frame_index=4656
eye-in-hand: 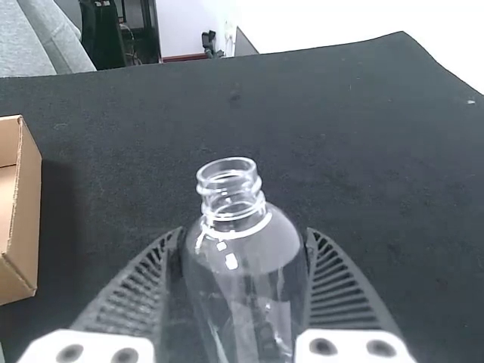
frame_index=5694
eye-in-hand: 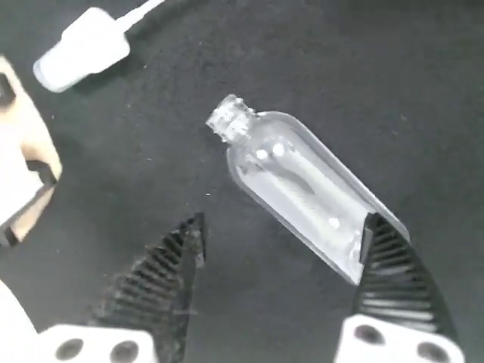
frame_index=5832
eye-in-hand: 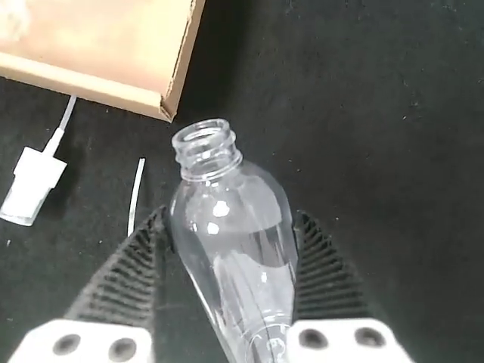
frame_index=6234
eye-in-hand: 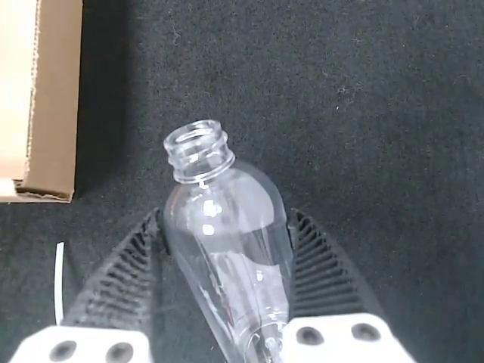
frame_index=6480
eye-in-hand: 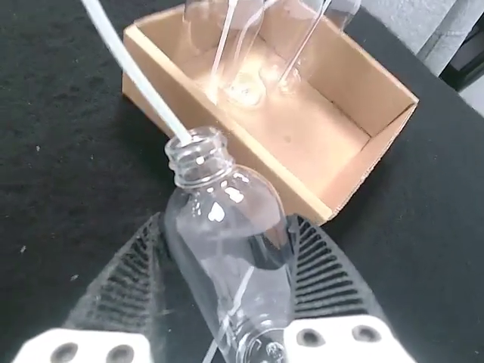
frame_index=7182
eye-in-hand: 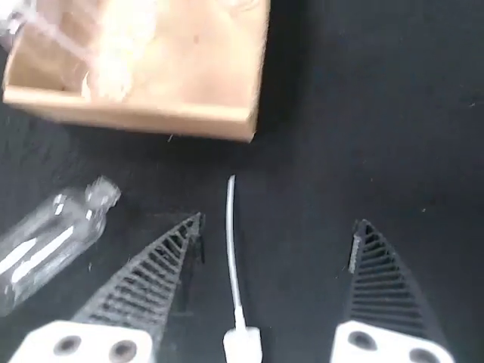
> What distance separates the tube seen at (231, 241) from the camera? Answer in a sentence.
I'd say 9.2 inches.
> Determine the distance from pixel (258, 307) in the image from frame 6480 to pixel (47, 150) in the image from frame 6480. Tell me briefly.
roughly 6.0 inches
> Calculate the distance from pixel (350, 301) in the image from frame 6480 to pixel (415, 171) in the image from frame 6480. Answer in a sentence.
I'd say 9.5 inches.
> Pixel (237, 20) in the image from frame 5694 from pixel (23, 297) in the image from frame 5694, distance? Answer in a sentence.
They're about 9.4 inches apart.
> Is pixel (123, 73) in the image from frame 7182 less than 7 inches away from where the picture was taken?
nope
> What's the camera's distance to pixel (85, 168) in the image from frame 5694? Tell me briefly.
Maybe 7.8 inches.
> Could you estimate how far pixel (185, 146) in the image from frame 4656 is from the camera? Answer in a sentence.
It's about 13.5 inches away.
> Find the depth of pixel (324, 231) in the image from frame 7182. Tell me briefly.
Approximately 8.9 inches.
